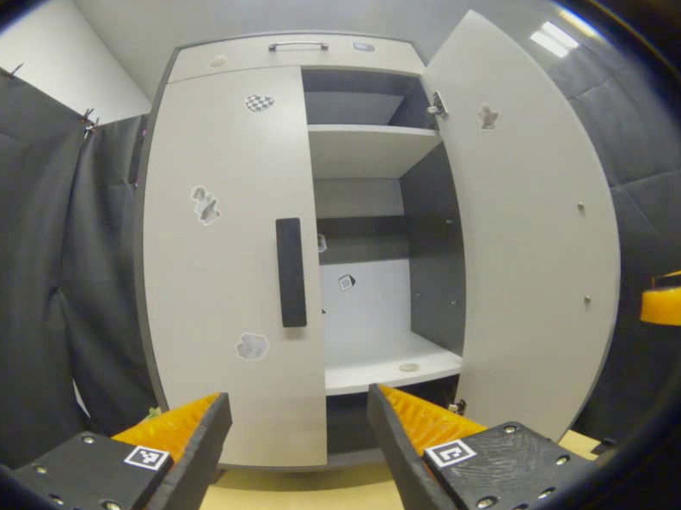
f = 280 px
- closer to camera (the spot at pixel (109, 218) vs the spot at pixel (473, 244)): spot at pixel (473, 244)
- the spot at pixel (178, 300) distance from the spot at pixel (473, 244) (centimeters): 45
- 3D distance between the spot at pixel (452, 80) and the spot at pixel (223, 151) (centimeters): 40
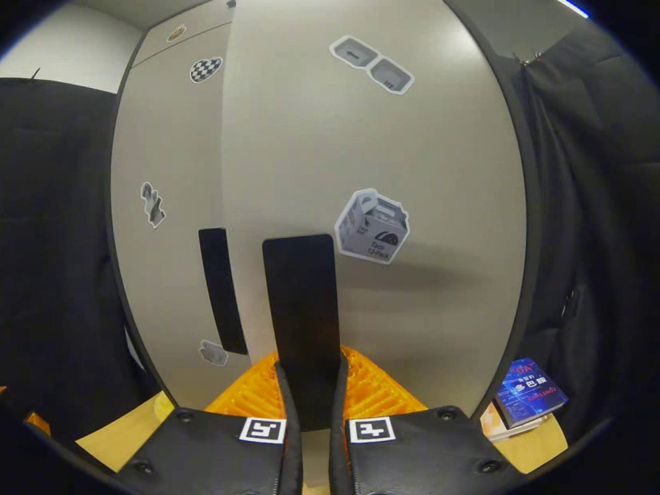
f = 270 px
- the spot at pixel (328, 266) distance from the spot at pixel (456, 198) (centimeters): 9
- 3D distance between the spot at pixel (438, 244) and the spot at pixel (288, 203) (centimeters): 10
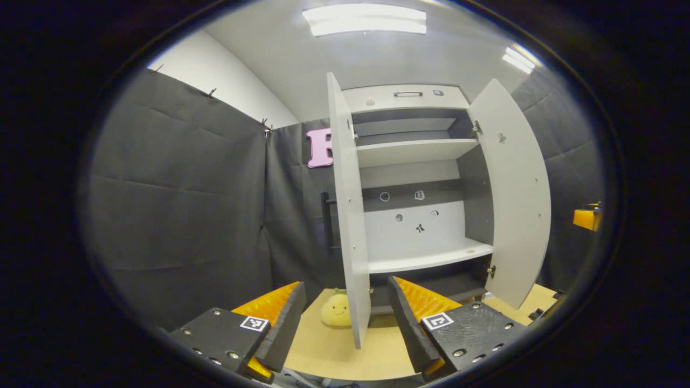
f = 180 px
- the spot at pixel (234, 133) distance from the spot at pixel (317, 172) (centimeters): 68
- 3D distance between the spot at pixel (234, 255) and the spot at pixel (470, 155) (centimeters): 127
